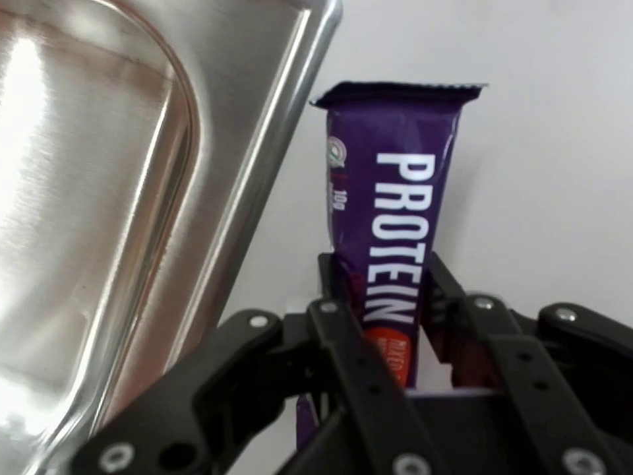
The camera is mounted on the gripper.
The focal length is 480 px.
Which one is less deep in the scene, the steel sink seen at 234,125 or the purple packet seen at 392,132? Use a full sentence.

Looking at the steel sink seen at 234,125 and the purple packet seen at 392,132, what sits nearer the lens is the purple packet.

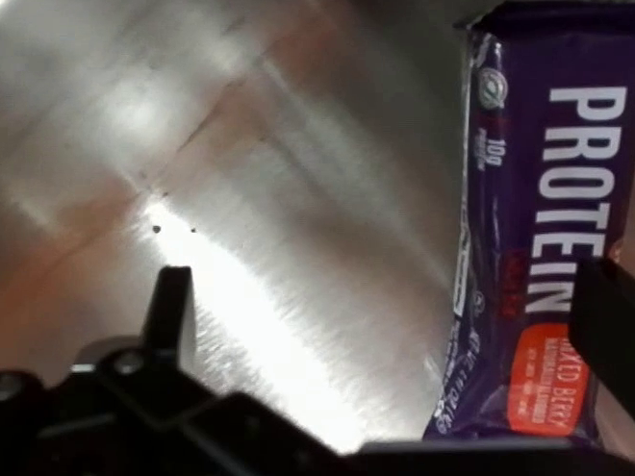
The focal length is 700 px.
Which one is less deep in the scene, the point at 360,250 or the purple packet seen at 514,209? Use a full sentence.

Looking at the point at 360,250 and the purple packet seen at 514,209, what sits nearer the lens is the purple packet seen at 514,209.

